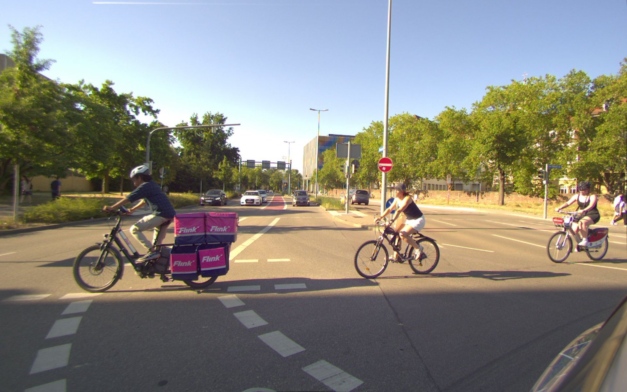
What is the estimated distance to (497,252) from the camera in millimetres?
7748

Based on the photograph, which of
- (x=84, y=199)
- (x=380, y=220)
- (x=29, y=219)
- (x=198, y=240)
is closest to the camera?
(x=198, y=240)

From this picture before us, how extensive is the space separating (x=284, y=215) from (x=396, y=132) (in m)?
53.0

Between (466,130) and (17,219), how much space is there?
63.9 metres

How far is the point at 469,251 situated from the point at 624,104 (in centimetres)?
4736

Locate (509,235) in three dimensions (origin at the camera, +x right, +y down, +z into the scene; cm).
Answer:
(675, 139, 1089)

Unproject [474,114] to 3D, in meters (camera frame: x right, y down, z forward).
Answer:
(27.17, -12.29, 53.35)

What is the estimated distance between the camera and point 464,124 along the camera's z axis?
5415cm

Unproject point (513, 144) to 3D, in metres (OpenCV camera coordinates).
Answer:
(21.11, -4.74, 33.57)

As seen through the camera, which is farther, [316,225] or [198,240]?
[316,225]

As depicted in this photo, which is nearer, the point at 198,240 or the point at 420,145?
the point at 198,240

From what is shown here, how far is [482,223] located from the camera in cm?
1512

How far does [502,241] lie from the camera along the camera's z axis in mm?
9442

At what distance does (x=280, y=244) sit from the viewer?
8808 millimetres

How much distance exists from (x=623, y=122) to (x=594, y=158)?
4754 mm

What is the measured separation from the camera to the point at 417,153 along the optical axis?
59251mm

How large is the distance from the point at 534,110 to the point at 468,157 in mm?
10389

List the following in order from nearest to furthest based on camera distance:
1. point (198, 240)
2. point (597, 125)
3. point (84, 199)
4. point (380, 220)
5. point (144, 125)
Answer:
1. point (198, 240)
2. point (380, 220)
3. point (84, 199)
4. point (144, 125)
5. point (597, 125)

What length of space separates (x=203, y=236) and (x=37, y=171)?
19790 mm

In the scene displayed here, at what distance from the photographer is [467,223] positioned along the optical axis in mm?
15069

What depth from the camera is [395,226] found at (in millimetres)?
5734

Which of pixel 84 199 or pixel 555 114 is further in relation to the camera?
pixel 555 114

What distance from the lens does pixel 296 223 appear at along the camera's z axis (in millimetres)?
14534
